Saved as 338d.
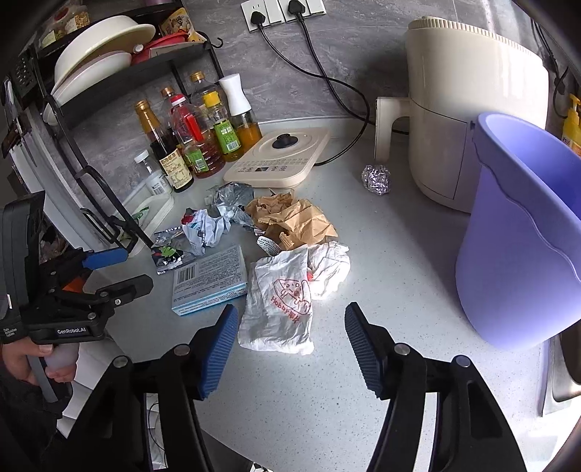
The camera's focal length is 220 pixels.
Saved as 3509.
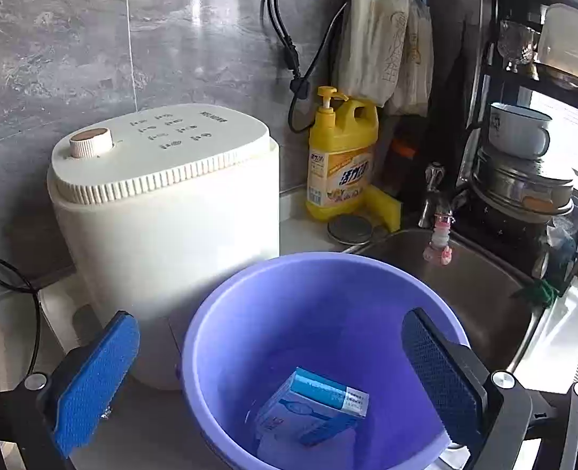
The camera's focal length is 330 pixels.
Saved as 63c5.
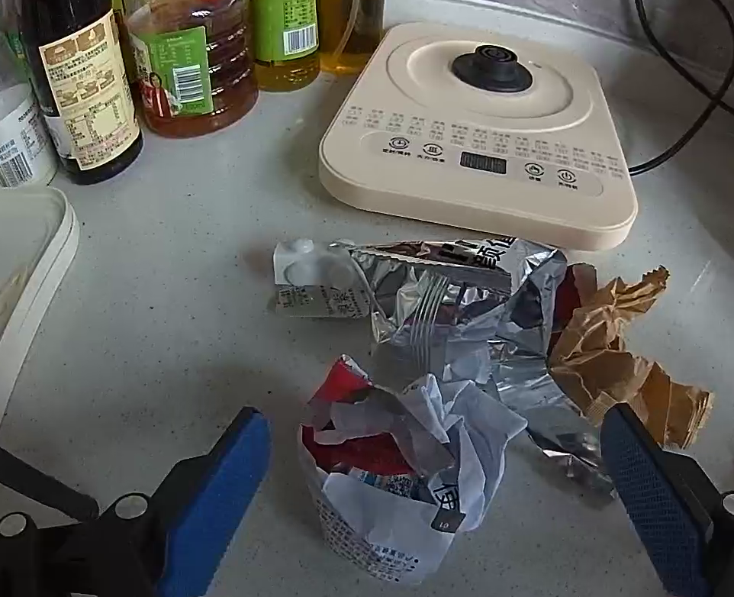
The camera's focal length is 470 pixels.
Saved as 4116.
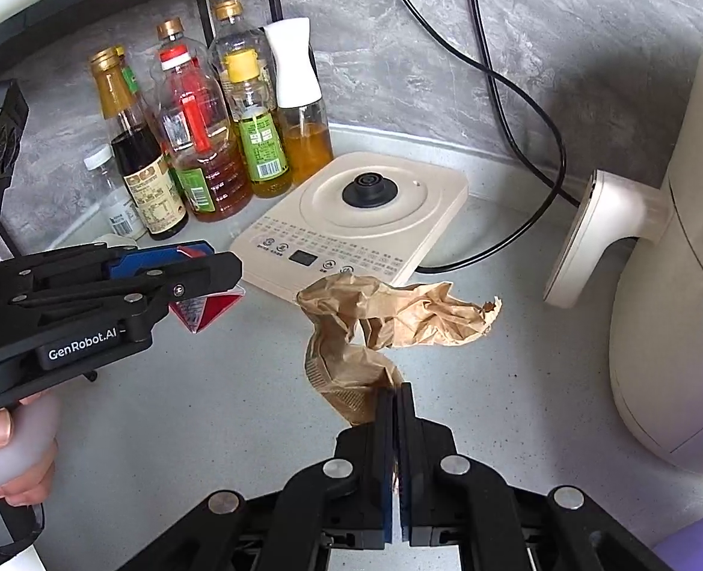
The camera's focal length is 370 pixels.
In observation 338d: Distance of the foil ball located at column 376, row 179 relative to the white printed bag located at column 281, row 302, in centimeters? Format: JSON {"result_cm": 21.5}
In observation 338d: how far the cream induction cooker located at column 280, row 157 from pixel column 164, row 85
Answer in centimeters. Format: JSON {"result_cm": 44.2}
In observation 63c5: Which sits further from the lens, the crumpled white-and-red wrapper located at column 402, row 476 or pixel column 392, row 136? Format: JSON {"result": "pixel column 392, row 136"}
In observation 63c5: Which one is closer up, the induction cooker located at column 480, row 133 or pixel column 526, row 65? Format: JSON {"result": "induction cooker located at column 480, row 133"}
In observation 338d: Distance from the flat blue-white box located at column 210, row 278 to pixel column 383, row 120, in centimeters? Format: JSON {"result_cm": 32.1}
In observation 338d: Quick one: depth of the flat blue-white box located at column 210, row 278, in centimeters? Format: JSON {"result_cm": 25.1}
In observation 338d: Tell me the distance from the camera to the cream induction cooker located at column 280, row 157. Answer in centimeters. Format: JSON {"result_cm": 39.7}
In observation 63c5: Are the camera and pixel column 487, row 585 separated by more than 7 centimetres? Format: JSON {"result": true}
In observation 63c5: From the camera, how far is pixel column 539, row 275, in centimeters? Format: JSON {"result_cm": 15.2}
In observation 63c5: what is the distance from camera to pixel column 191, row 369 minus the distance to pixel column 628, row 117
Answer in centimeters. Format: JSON {"result_cm": -12.9}
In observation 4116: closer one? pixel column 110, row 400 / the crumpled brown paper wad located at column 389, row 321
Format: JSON {"result": "crumpled brown paper wad located at column 389, row 321"}
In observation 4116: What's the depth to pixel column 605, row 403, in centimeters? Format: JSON {"result_cm": 20.6}
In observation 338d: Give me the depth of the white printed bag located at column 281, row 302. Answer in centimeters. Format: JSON {"result_cm": 19.6}
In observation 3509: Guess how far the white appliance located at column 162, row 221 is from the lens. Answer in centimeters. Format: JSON {"result_cm": 20.8}
